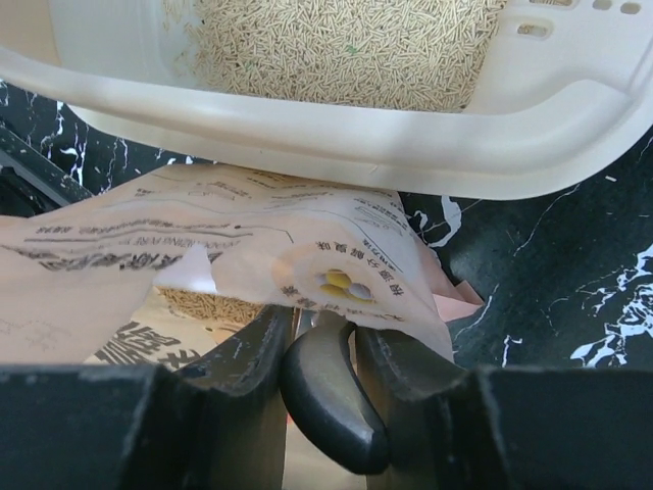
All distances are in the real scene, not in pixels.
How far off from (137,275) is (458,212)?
21.9 cm

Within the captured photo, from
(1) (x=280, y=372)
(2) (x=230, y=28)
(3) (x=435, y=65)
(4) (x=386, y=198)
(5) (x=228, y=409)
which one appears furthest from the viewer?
(2) (x=230, y=28)

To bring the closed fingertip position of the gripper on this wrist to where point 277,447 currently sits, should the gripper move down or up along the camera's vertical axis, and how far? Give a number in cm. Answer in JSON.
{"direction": "down", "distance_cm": 2.7}

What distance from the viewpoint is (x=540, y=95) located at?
0.533 ft

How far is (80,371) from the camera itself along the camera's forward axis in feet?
0.112

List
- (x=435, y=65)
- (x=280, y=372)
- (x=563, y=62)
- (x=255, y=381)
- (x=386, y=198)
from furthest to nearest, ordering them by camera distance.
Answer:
(x=435, y=65)
(x=386, y=198)
(x=563, y=62)
(x=280, y=372)
(x=255, y=381)

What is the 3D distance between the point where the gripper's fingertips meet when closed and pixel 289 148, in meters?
0.081

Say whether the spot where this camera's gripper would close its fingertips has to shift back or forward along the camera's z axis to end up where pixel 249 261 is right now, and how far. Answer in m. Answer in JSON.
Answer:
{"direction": "back", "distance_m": 0.025}

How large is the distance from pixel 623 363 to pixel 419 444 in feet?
0.917

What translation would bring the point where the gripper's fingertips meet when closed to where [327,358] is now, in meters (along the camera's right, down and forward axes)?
(0.001, 0.007, -0.054)

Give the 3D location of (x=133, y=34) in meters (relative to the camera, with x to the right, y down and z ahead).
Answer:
(-0.154, -0.168, 0.308)

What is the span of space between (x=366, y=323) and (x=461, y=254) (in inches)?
7.68

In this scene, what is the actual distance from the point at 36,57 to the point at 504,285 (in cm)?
32.8

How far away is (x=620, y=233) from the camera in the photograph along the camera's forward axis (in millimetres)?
246

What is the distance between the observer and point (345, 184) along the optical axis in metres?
0.221

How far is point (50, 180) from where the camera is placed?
16.34 inches

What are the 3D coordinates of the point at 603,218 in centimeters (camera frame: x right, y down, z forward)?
(17.1, -1.9, 24.7)

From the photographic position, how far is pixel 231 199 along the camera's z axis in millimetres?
188

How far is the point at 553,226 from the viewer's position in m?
0.258

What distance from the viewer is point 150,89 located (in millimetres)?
169

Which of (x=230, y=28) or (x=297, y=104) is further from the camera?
(x=230, y=28)

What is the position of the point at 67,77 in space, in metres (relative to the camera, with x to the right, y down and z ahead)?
(-0.119, -0.078, 0.179)

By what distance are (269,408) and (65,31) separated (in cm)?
30.2

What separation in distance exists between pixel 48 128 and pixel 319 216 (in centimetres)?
38.0

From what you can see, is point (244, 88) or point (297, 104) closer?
point (297, 104)

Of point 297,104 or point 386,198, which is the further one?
point 386,198

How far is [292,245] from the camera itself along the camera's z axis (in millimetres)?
137
